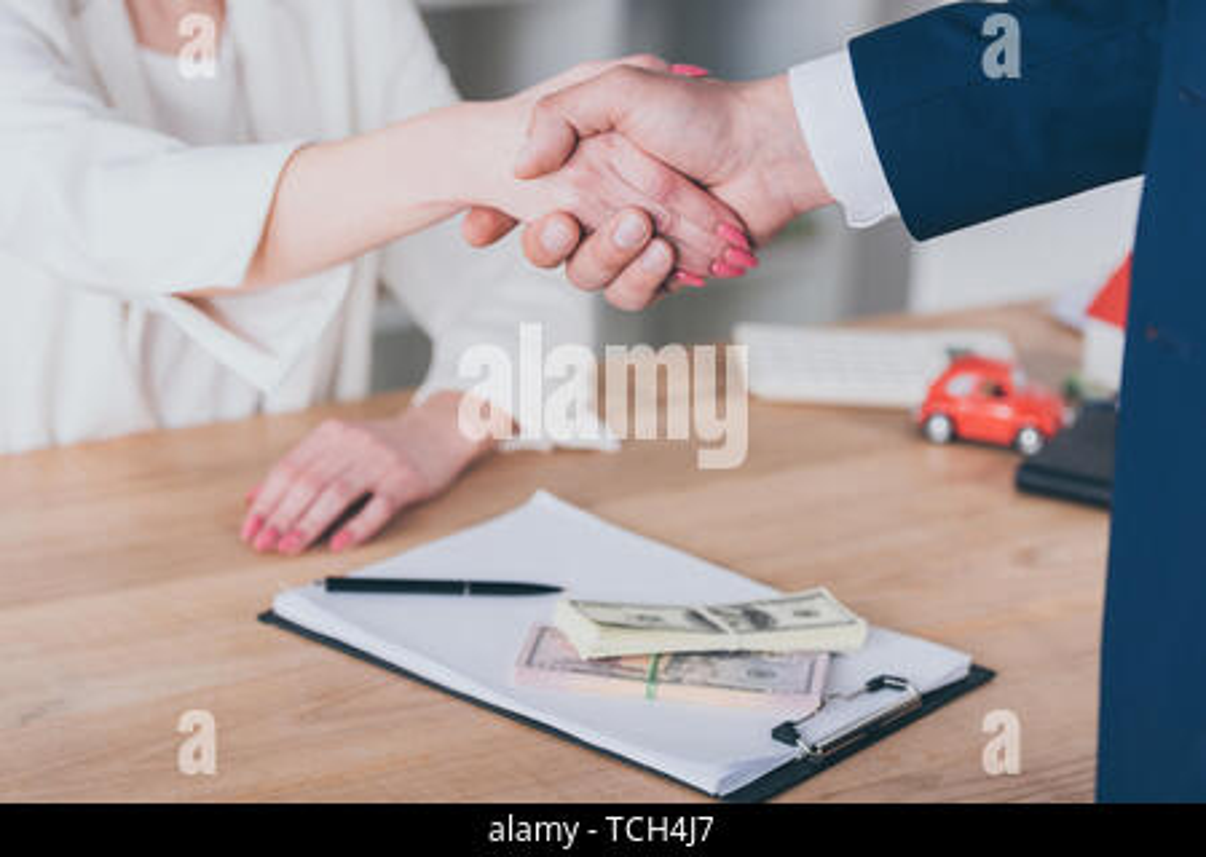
Q1. Longest side of the dollar banknote near (679, 676) — how long? Reply in plain English.
A1. close to 153 millimetres

Q2. Please, the length of the black ballpoint pen? Reply in plain English.
A2. I'd guess 126 millimetres.

Q3. Check the length of the black clipboard. Reply in plain English.
A3. around 337 millimetres

Q4. Between the black clipboard and the white shirt cuff, what's closest to the camera? Reply in plain English.
A4. The black clipboard.

Q5. For this image, determine the depth of the black ballpoint pen. Reply in plain English.
A5. Around 1222 millimetres.

